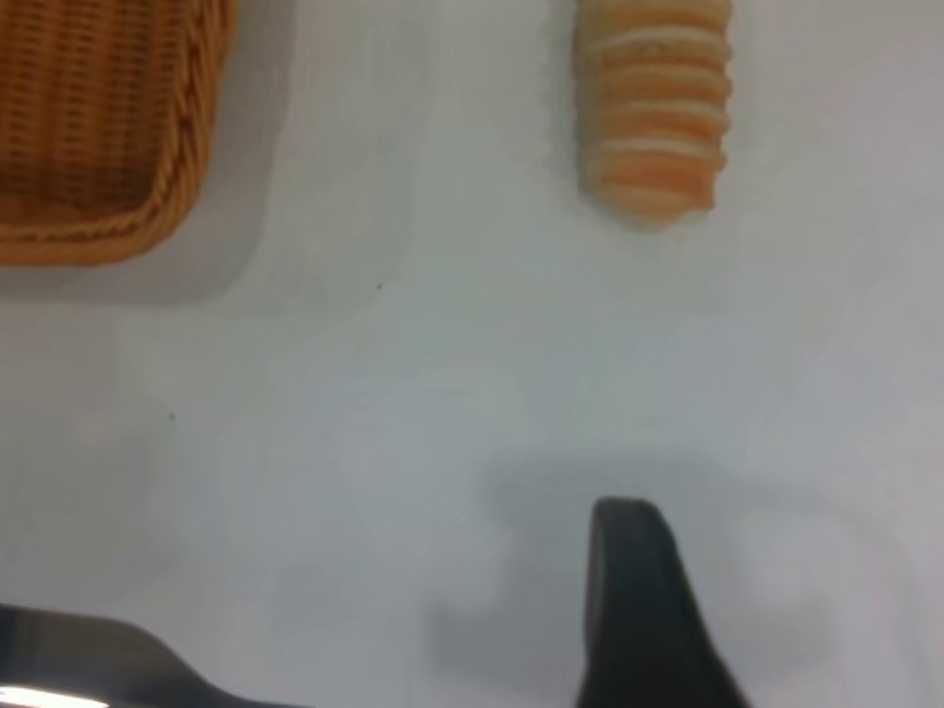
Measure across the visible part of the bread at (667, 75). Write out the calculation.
True size ≈ 6.2 cm
Edges: (575, 75), (728, 75)
Apparent size = 728 − 575 = 153 px
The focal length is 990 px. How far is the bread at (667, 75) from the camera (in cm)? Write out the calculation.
Distance = focal length × true size ÷ apparent size = 990 × 6.2 ÷ 153 = 40.1 cm
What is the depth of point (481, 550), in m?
0.41
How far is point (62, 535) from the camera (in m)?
0.42
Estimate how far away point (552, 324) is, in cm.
42.5
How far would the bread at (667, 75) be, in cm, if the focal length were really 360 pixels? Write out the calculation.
Distance = focal length × true size ÷ apparent size = 360 × 6.2 ÷ 153 = 14.6 cm
